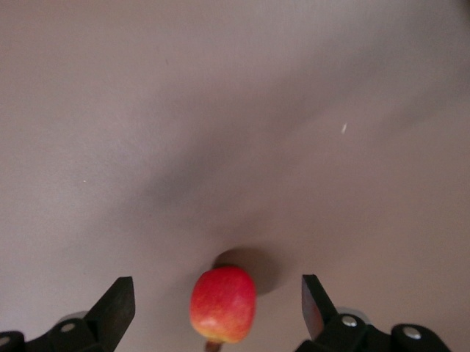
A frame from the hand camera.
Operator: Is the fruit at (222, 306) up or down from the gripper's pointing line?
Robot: Down.
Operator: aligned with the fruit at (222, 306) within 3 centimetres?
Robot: No.
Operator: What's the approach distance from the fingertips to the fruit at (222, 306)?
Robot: 11.6 centimetres.
